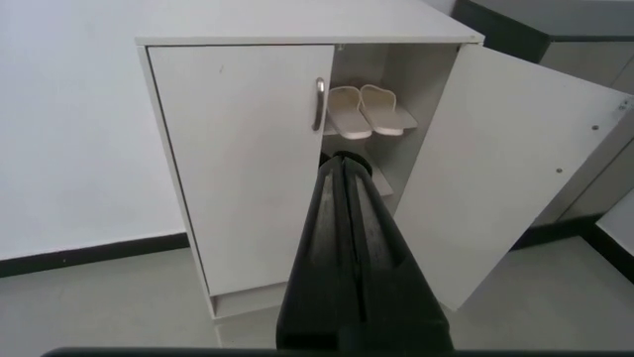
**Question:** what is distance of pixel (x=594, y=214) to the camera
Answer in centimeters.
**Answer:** ~114.2 cm

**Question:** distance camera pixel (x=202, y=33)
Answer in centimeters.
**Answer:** ~36.6 cm

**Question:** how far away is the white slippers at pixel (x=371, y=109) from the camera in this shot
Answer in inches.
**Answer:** ~25.1 in

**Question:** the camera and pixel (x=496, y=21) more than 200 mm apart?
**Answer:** yes

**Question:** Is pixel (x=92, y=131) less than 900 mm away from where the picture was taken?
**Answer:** yes

